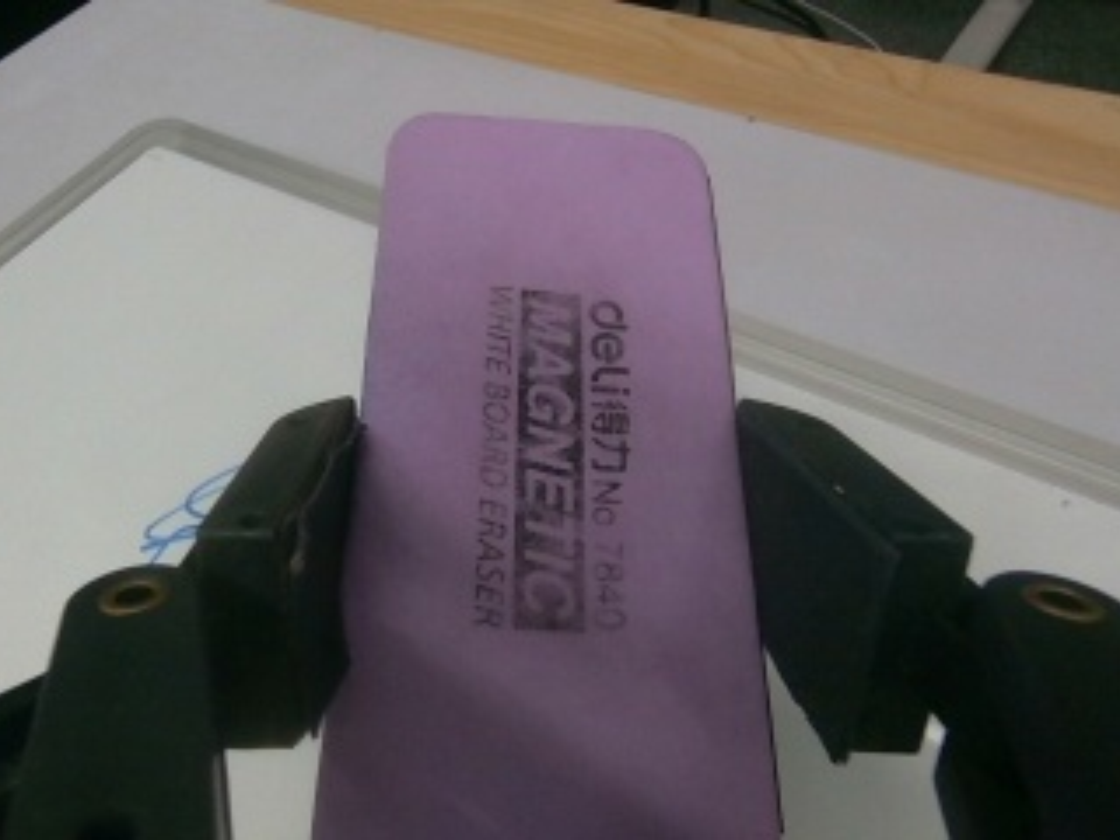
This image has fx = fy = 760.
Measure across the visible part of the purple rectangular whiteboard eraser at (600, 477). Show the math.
Actual span ≈ 4.6 cm
Endpoints: (358, 477), (736, 477)
Apparent span = 736 - 358 = 378 px
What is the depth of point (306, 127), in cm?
34.5
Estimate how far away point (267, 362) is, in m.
0.25
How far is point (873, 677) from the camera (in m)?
0.07
